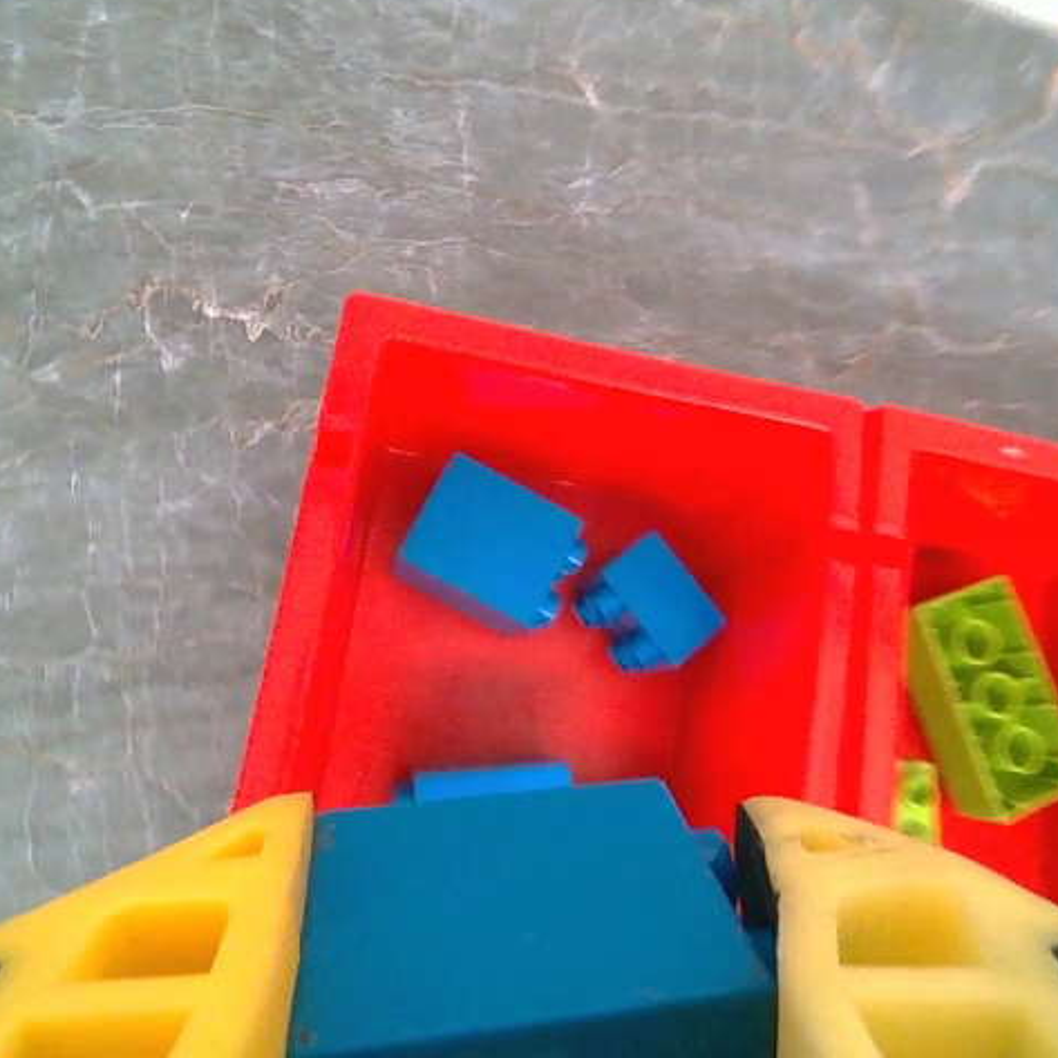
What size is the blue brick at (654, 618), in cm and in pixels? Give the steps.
Real size ~ 3.2 cm
Edges: (608, 563), (687, 657)
Apparent size = sqrt((687 - 608)**2 + (657 - 563)**2) = 123 px
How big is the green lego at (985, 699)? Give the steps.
Real size ~ 6.4 cm
Edges: (943, 596), (1031, 810)
Apparent size = sqrt((1031 - 943)**2 + (810 - 596)**2) = 231 px
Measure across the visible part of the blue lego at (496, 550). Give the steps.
Real size ~ 3.8 cm
Edges: (422, 510), (556, 583)
Apparent size = sqrt((556 - 422)**2 + (583 - 510)**2) = 153 px
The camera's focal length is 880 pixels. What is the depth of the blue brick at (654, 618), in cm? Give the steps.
Depth = focal length * real size / apparent size = 880 * 3.2 / 123 = 22.9 cm
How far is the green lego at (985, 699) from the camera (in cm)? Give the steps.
Depth = focal length * real size / apparent size = 880 * 6.4 / 231 = 24.4 cm
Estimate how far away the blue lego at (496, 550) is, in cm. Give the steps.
Depth = focal length * real size / apparent size = 880 * 3.8 / 153 = 21.9 cm
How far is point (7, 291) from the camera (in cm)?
24.6
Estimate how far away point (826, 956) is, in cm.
6.2
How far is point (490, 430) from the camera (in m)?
0.220
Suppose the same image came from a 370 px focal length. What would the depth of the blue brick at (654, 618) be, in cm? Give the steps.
Depth = focal length * real size / apparent size = 370 * 3.2 / 123 = 9.6 cm
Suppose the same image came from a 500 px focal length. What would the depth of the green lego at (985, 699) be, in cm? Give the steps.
Depth = focal length * real size / apparent size = 500 * 6.4 / 231 = 13.9 cm
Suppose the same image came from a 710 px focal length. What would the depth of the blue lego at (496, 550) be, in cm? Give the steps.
Depth = focal length * real size / apparent size = 710 * 3.8 / 153 = 17.6 cm
